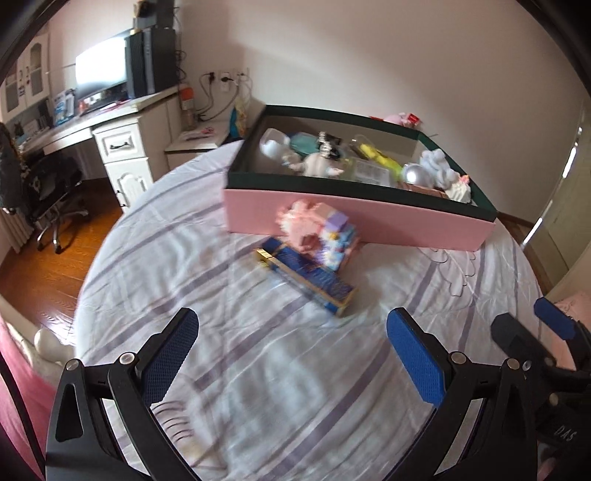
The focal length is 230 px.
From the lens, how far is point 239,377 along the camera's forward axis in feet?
0.37

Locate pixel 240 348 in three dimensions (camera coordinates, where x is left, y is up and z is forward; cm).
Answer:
(3.0, -6.4, 12.6)

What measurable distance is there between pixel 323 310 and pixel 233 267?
0.07 meters

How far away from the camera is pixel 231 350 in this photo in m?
0.12

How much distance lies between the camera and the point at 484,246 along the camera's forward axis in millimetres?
210

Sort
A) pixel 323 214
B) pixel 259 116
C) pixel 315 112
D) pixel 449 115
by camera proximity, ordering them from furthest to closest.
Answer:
pixel 449 115
pixel 315 112
pixel 259 116
pixel 323 214

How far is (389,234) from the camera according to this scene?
19.2 cm

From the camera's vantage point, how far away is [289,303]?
5.97 inches

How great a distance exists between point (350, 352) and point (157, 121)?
3.772ft

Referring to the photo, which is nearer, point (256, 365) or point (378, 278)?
point (256, 365)

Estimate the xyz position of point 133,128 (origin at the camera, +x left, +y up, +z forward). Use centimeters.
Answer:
(65.6, 48.3, 69.1)

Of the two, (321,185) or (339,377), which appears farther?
(321,185)

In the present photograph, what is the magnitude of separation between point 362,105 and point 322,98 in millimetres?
241

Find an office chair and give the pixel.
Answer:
(52, 192)

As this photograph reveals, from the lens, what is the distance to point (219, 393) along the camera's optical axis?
0.10m

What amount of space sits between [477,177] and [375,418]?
6.932 feet

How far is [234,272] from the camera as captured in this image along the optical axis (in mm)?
165

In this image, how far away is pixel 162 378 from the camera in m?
0.07
